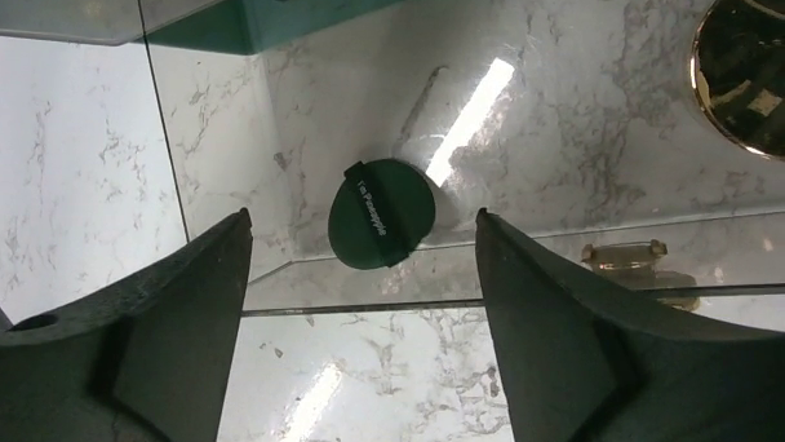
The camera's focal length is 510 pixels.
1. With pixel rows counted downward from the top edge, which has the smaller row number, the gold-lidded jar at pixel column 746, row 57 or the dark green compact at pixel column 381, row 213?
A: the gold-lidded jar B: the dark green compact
A
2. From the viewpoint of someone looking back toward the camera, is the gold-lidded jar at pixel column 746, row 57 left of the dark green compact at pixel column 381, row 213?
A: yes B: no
A
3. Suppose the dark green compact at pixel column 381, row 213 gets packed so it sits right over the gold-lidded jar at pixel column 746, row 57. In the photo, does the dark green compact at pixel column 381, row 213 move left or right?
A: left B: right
B
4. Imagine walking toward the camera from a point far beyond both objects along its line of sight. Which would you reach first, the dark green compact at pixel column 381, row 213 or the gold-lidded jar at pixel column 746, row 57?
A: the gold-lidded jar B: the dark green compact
B
